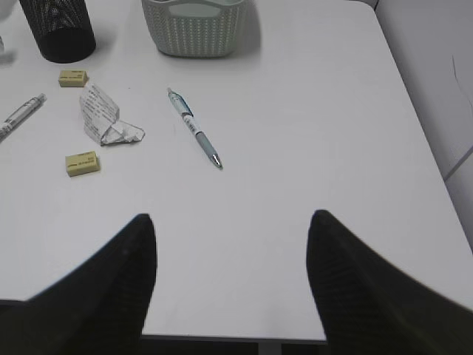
From the camera's view, which side of the gripper is the eraser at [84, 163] not on, left or right?
=> right
Cropping away the half of the image with the eraser, which half would be kept, left or right?
=> right
